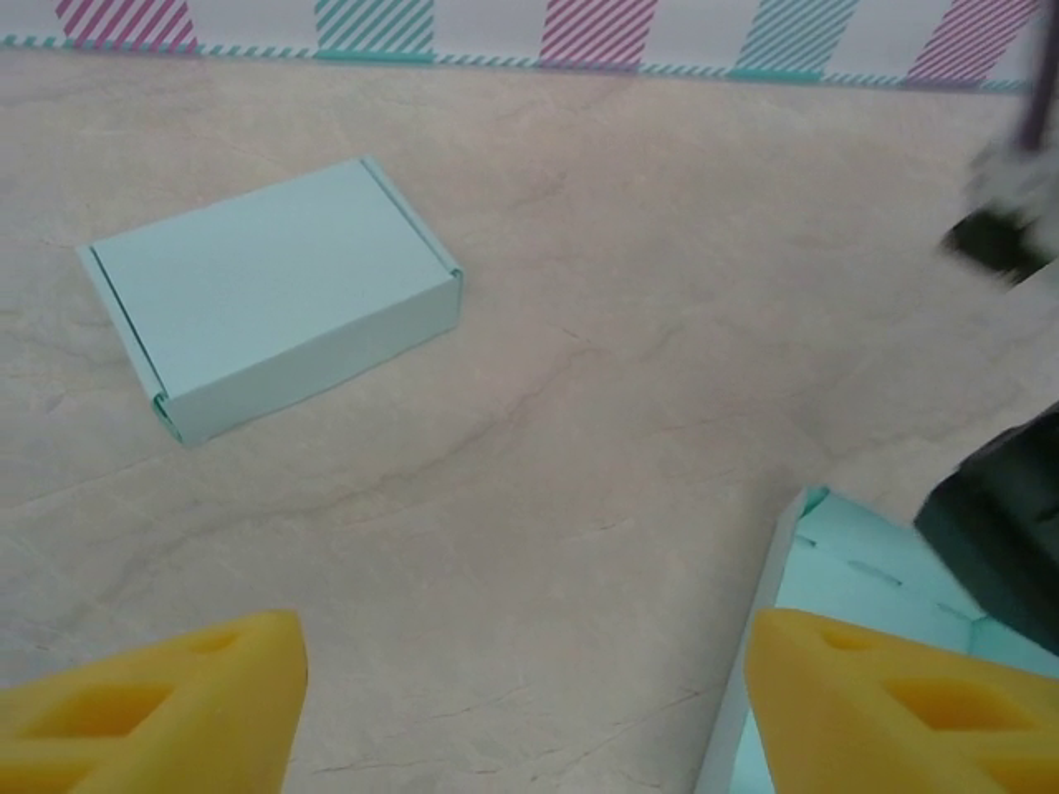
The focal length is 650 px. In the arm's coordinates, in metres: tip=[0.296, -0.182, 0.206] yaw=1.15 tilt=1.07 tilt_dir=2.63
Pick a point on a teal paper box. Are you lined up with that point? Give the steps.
Teal paper box: pixel (258, 298)
Going straight down, the gripper lands at: (442, 770)
Error right in the picture ~ -0.099 m
Error up in the picture ~ 0.187 m
Picture right, in the arm's axes = (cos(yaw), sin(yaw)) = (cos(1.15), sin(1.15)) = (0.408, 0.913)
Picture up, in the arm's axes = (-sin(yaw), cos(yaw)) = (-0.913, 0.408)
Move = error right * picture right + error up * picture up = -0.099 * (0.408, 0.913) + 0.187 * (-0.913, 0.408) = (-0.211, -0.014) m
New position = tip + move = (0.296, -0.182) + (-0.211, -0.014) = (0.085, -0.196) m
Distance to move = sqrt((-0.211)**2 + (-0.014)**2) = 0.211 m
Lined up (within 0.02 m)? 0.211 >= 0.02, so no
